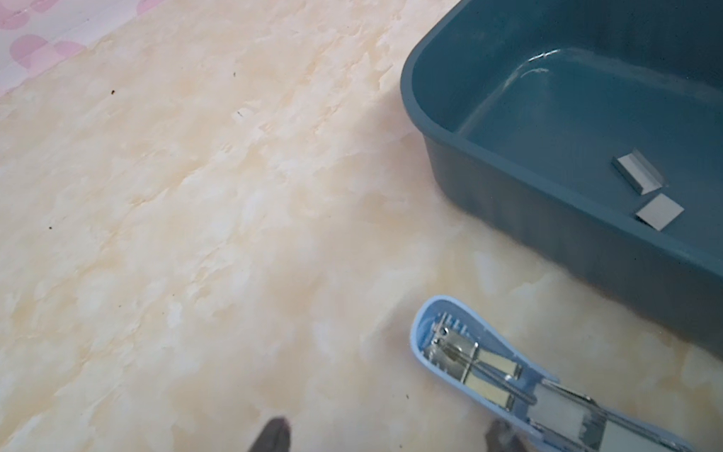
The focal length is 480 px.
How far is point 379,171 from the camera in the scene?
283mm

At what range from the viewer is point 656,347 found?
19.7 centimetres

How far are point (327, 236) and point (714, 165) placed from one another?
0.672ft

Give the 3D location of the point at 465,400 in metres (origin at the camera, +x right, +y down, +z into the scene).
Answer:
(0.044, 0.067, 0.203)

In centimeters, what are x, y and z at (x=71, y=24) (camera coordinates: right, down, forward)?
(-28.3, -18.6, 46.2)

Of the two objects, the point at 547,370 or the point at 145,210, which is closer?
the point at 547,370

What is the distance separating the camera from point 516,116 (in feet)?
0.910

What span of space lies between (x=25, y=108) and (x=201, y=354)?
0.301 meters

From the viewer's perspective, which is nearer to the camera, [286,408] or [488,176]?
[488,176]

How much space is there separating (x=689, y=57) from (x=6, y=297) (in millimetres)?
416

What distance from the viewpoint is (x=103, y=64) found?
42.0 cm

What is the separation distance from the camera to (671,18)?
0.249m

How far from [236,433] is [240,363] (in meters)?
0.029

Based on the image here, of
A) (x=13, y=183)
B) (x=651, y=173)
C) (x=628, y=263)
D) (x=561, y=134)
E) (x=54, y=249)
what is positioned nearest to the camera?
(x=628, y=263)

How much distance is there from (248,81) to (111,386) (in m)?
0.213

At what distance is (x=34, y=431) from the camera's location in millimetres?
241

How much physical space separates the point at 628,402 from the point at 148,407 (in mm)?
209

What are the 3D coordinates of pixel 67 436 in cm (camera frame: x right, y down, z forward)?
(-13.4, 8.9, 23.5)

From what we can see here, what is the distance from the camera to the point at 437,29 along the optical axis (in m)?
0.239

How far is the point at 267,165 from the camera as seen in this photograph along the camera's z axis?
30.7 centimetres

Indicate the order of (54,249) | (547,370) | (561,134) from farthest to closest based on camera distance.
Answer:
1. (54,249)
2. (561,134)
3. (547,370)

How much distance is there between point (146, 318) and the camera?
26.2cm

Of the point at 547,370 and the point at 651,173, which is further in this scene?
the point at 651,173
